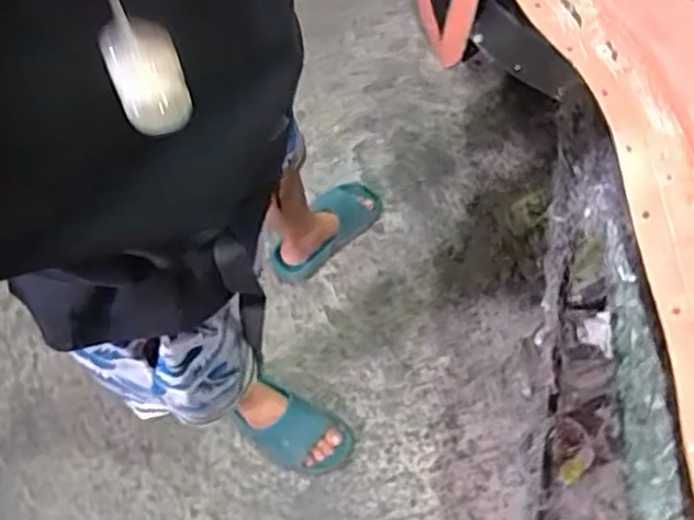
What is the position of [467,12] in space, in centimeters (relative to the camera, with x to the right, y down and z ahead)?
(28.5, -58.4, 162.6)

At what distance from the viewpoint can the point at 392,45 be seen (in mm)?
1762

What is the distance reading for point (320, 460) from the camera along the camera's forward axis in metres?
1.331

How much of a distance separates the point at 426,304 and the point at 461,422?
0.831 feet

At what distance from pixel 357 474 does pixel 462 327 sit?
357 millimetres

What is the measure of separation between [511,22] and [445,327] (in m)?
0.717

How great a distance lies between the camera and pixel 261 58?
0.427 meters

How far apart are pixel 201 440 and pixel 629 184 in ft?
3.228

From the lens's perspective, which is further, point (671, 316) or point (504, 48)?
point (504, 48)

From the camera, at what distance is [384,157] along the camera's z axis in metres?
1.606

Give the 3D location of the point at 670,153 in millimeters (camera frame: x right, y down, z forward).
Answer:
(314, -104, 661)

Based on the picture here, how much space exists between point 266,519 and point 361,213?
627 mm

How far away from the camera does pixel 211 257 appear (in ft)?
1.821

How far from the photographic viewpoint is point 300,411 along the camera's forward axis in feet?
4.391

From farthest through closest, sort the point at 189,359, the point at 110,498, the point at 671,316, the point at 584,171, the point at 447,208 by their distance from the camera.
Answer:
the point at 447,208 → the point at 110,498 → the point at 584,171 → the point at 189,359 → the point at 671,316

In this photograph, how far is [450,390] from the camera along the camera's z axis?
1.407 m

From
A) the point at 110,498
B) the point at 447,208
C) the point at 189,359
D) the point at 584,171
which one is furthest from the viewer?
the point at 447,208

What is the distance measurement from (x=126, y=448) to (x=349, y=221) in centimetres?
61.3

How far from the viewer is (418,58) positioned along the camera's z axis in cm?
175.2

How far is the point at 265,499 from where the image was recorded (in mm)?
1328

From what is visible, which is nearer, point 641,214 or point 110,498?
point 641,214

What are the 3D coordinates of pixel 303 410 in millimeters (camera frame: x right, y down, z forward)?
(-75, 275, 1341)

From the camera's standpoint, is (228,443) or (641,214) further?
(228,443)
